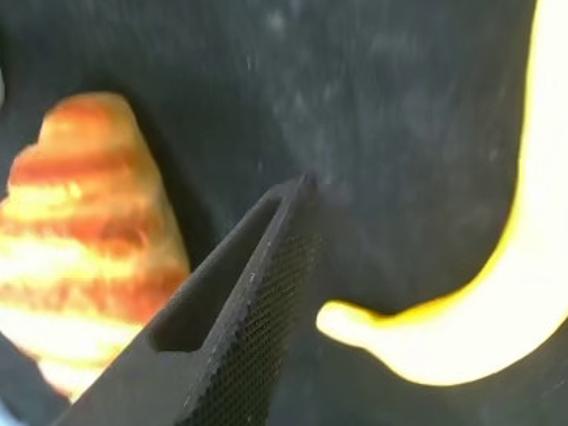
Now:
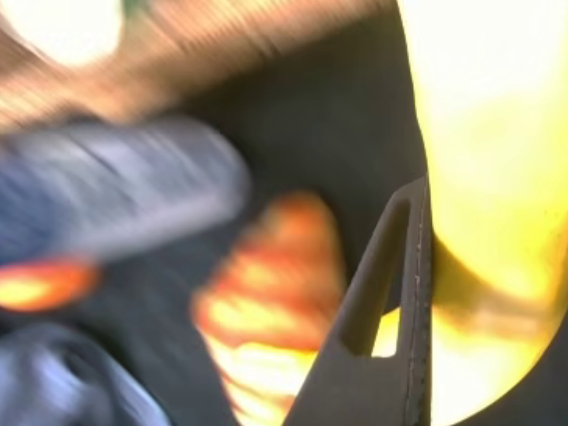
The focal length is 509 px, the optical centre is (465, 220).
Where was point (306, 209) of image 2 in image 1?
[87, 107]
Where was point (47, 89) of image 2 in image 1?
out of view
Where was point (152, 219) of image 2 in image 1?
out of view
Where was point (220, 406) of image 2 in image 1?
hidden
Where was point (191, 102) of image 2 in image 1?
out of view
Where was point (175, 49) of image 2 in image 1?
out of view
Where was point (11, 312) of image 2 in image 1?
out of view
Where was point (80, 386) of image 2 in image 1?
out of view
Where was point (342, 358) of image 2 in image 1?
on the gripper
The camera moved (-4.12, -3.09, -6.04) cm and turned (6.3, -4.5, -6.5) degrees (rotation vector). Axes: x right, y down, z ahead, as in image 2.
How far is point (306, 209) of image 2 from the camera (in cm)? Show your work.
Match in image 1: (87, 107)
Lens distortion: too large to triangulate
Depth by eye ≈ 26.8 cm
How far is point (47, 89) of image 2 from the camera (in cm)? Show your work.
Match in image 1: out of view, so can't triangulate
Depth by eye ≈ 21.6 cm
